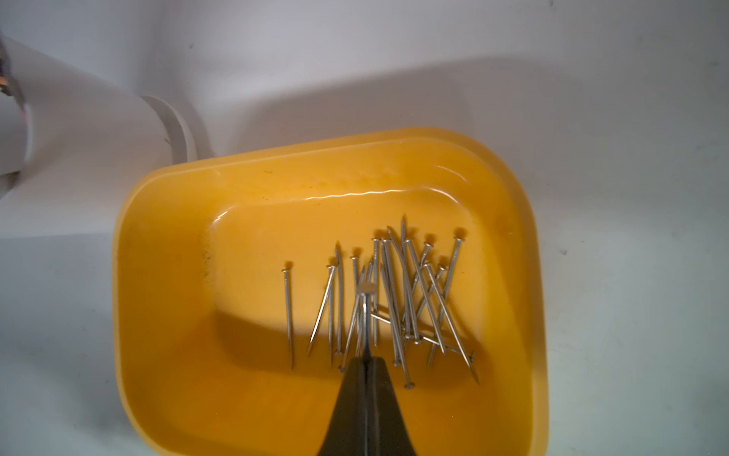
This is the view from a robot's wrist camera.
Give the depth of the box located at x=166, y=277 relative to the camera. Answer in inches. Answer in a sentence.
The range from the camera to the box located at x=166, y=277 is 7.4 inches.

what is distance between the surface at x=362, y=274 and the box located at x=166, y=277
Answer in inches. Answer in a sentence.
The 3D distance between the surface at x=362, y=274 and the box located at x=166, y=277 comes to 5.7 inches.

is the camera less than 10 inches away from the surface at x=362, y=274
yes

Tell me how far it is between the surface at x=479, y=295 and the surface at x=524, y=422. Answer in inches. Answer in a sentence.
The 3D distance between the surface at x=479, y=295 and the surface at x=524, y=422 comes to 2.6 inches.

What's the camera depth reading for the surface at x=524, y=422? Answer in inches. Answer in a sentence.
The depth of the surface at x=524, y=422 is 4.3 inches.

The surface at x=587, y=416 and the surface at x=481, y=236: distance? Answer in inches. Answer in a sentence.
In the real scene, the surface at x=587, y=416 and the surface at x=481, y=236 are separated by 4.5 inches, point to point.

From where this photo was taken, how far away is the surface at x=481, y=236? Answer in inches. Answer in a sentence.
The image puts the surface at x=481, y=236 at a depth of 6.4 inches.

